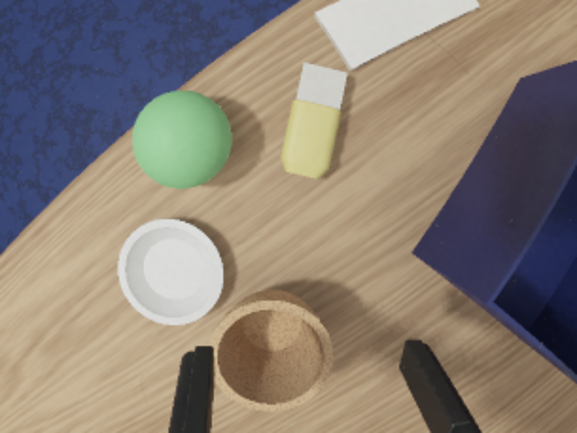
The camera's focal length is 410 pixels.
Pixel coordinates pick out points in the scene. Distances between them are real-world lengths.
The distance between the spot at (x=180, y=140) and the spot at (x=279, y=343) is 0.111 m.
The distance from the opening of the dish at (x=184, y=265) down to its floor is 0.008 m.
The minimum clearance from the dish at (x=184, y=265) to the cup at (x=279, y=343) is 0.009 m.
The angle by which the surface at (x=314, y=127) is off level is 0°.
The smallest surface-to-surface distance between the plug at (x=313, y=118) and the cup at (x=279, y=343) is 0.053 m.
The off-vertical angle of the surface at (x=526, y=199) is 0°.
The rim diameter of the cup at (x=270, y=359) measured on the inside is 0.044 m.
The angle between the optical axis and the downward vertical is 7°.
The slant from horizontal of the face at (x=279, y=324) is 0°.
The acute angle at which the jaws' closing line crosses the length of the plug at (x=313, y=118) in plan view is 78°.
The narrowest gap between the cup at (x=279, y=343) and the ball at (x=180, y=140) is 0.052 m.
